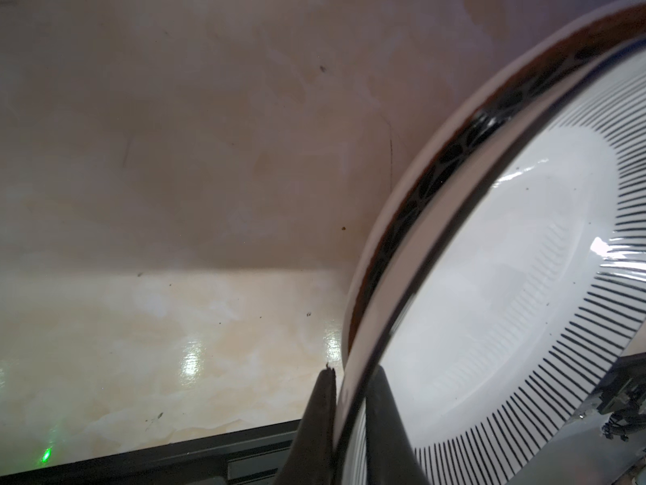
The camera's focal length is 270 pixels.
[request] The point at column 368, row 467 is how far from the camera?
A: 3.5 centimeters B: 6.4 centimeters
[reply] B
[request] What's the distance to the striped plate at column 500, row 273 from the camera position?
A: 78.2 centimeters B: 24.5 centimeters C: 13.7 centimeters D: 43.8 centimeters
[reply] C
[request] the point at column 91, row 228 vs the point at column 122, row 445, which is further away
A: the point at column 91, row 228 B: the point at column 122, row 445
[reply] B
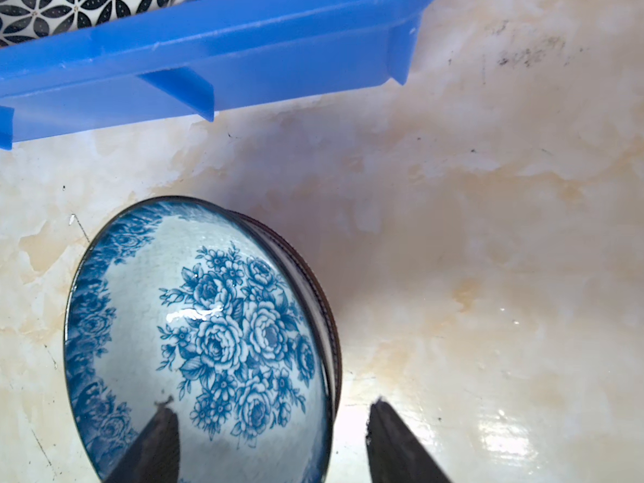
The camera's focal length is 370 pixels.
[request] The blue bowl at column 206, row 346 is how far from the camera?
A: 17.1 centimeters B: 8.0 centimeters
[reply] A
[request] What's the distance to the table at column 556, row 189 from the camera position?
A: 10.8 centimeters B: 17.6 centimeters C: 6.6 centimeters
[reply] B
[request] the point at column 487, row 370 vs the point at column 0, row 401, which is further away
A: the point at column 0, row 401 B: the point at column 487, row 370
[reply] A
